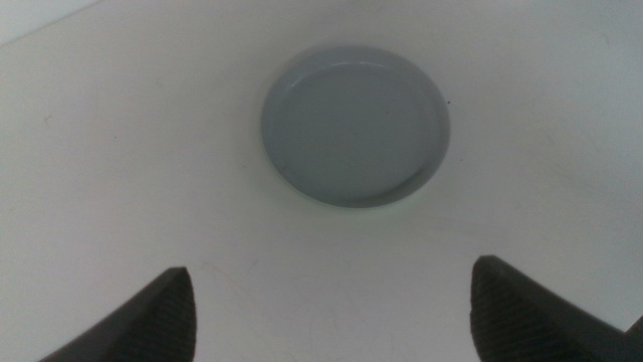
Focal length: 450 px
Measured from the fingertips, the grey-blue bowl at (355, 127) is 14.6 inches away.
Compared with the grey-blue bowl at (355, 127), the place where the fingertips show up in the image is lower.
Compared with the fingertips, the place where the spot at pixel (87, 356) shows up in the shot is lower.
